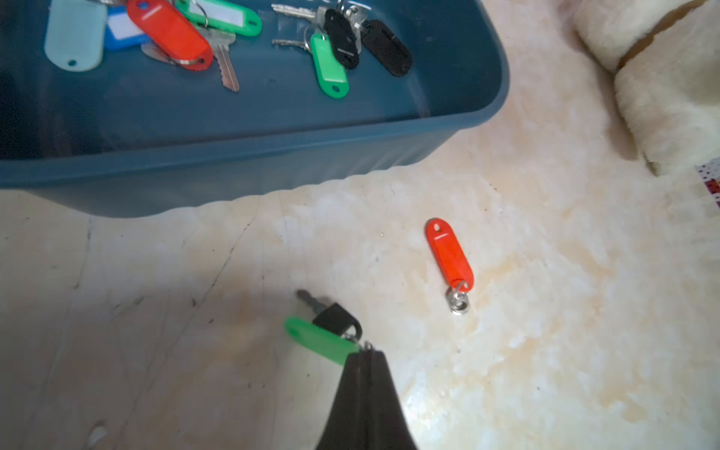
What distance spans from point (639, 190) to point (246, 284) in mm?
395

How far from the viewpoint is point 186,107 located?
144 millimetres

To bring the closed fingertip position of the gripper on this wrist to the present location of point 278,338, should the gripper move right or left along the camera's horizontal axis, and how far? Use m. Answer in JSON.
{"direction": "left", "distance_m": 0.043}

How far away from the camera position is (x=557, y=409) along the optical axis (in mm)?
166

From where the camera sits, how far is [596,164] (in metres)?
0.265

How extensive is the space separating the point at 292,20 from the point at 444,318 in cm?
22.3

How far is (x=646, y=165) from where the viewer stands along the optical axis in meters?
0.297

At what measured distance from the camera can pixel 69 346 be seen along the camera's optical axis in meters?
0.103

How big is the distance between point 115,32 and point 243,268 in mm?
142

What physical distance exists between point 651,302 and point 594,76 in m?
0.259

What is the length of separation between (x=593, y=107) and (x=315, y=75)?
32.7 centimetres

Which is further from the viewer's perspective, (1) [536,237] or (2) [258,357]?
(1) [536,237]

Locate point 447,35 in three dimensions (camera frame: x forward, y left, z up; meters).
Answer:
(0.177, -0.058, 0.122)

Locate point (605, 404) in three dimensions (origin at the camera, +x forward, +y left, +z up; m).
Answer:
(0.180, -0.172, -0.122)

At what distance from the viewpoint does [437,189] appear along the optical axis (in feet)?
0.615

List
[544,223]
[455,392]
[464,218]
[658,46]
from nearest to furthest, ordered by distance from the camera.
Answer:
[455,392] → [464,218] → [544,223] → [658,46]

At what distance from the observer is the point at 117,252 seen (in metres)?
0.117

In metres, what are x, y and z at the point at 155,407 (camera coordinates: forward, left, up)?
(0.106, 0.087, -0.072)

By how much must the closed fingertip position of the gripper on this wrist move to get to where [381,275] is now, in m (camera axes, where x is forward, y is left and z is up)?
(0.060, -0.011, 0.020)

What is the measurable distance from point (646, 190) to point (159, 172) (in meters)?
0.429

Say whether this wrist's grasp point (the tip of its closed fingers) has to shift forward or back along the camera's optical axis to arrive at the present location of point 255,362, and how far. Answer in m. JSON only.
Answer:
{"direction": "forward", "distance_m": 0.026}

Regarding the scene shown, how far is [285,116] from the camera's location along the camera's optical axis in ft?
0.535

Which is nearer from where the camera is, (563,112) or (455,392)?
(455,392)

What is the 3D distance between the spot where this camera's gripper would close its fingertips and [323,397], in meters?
0.049

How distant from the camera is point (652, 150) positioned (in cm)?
26.4

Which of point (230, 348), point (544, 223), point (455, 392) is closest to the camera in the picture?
point (230, 348)

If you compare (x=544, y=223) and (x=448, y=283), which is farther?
(x=544, y=223)
